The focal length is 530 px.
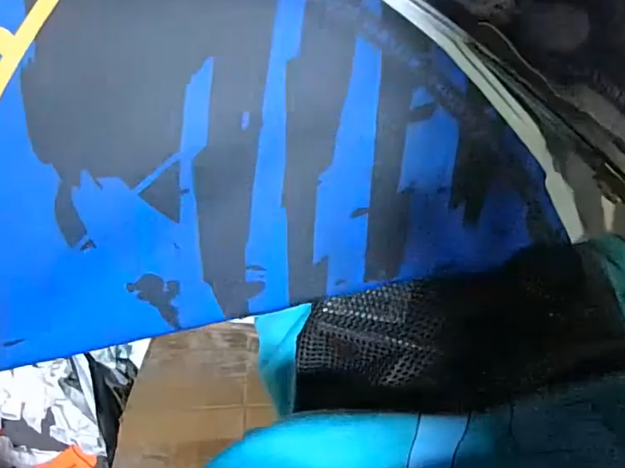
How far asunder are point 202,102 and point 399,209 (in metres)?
0.076

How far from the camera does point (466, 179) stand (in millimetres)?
180

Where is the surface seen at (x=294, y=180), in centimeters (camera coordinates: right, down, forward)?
(-0.6, -1.8, 17.4)

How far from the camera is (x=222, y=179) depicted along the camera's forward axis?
0.171 meters

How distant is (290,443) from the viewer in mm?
258

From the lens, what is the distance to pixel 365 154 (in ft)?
0.562

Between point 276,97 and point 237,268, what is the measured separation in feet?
0.210

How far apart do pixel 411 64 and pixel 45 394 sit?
121.1 cm

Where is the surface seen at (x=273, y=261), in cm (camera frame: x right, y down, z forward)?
(-1.4, 1.0, 18.8)

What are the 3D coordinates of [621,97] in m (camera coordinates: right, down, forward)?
(0.091, -0.044, 0.136)

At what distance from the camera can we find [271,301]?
7.78 inches

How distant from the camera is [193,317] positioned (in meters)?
0.199

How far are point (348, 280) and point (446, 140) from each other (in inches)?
2.50

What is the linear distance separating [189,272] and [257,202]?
0.038 meters

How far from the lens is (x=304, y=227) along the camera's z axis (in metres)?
0.183

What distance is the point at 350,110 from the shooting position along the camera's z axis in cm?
16.4

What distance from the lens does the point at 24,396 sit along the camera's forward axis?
1087 millimetres

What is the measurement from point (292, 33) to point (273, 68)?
12mm
